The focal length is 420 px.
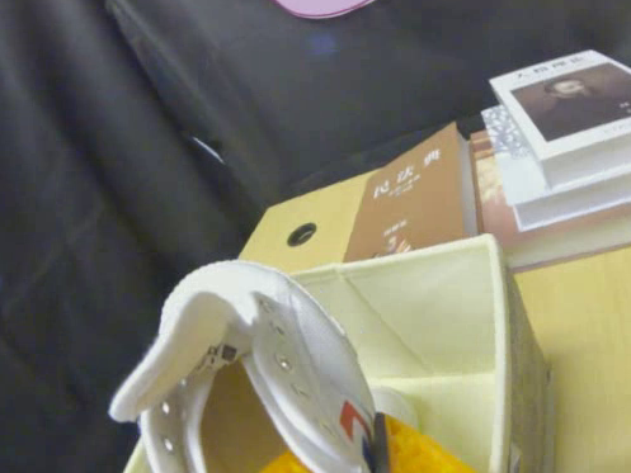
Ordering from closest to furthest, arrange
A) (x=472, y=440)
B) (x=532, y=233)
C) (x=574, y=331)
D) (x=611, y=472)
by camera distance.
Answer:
1. (x=611, y=472)
2. (x=472, y=440)
3. (x=574, y=331)
4. (x=532, y=233)

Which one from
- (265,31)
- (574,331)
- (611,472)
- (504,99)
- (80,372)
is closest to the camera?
(611,472)

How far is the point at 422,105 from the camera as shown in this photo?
801 mm

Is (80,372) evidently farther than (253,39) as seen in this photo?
No

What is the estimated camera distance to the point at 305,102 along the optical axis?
33.83 inches

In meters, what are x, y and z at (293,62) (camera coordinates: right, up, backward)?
(-0.055, 0.417, -0.803)

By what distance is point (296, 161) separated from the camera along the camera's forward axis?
0.96m

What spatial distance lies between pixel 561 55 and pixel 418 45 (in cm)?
27.9

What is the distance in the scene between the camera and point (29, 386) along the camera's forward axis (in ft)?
1.65

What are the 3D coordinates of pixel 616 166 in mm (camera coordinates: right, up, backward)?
(263, 77, -296)

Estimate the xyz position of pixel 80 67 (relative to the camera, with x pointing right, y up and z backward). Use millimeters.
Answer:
(-526, 424, -736)

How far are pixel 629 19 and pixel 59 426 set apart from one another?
125.0cm

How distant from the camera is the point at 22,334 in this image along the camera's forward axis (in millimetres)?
530

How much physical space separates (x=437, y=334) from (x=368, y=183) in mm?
415

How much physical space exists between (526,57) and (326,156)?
49.9cm

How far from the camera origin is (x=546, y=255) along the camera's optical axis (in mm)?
359

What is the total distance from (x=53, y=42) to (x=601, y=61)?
1024mm

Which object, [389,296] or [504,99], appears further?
[504,99]

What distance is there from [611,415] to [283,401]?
25.9cm

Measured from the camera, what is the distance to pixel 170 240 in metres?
0.83

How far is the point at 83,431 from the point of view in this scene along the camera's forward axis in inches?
21.01

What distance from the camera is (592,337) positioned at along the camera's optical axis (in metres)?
0.27
